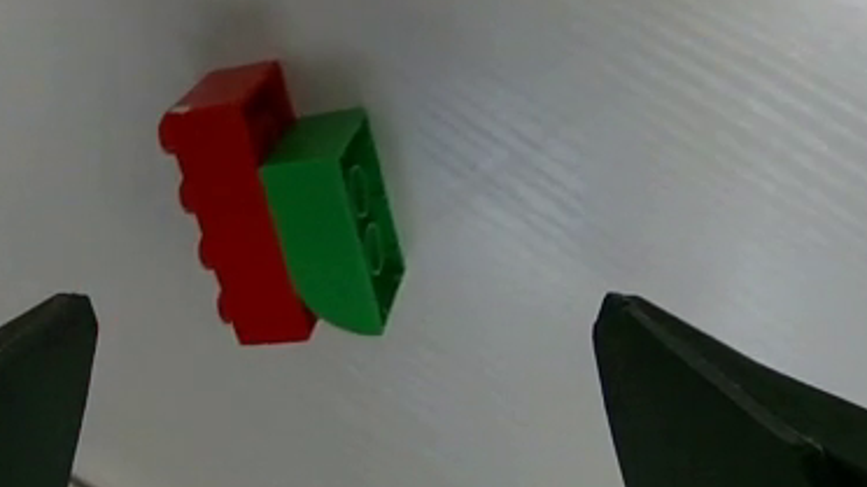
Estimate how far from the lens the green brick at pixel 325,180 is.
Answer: approximately 20.5 cm
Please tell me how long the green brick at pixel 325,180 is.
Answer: approximately 5.4 cm
